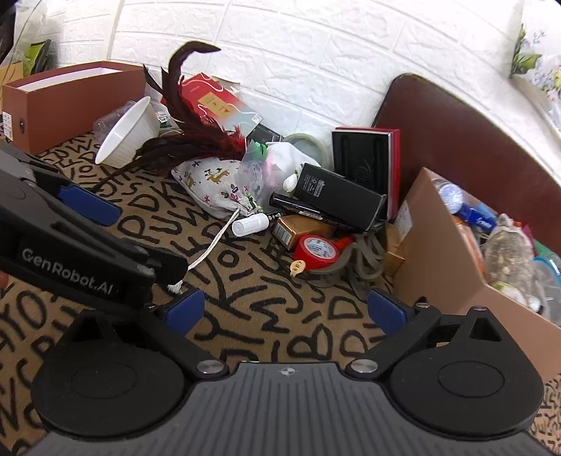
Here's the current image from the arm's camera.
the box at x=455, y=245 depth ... 19.6 centimeters
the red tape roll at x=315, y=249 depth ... 27.5 centimeters
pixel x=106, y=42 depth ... 41.8 centimeters
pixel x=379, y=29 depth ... 30.6 centimeters
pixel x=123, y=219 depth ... 24.0 centimeters
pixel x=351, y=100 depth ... 38.0 centimeters
